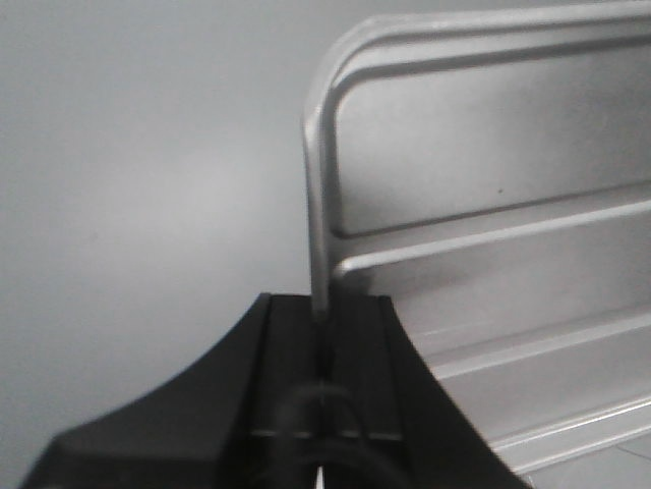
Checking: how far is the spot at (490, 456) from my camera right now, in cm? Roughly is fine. 7 centimeters
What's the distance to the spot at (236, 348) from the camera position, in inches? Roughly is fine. 4 inches
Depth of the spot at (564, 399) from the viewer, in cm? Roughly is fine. 19 centimeters
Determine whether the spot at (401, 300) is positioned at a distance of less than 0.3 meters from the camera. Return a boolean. true
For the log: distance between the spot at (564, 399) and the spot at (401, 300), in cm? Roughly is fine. 9 centimeters
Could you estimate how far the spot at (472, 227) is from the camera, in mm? 148 millimeters
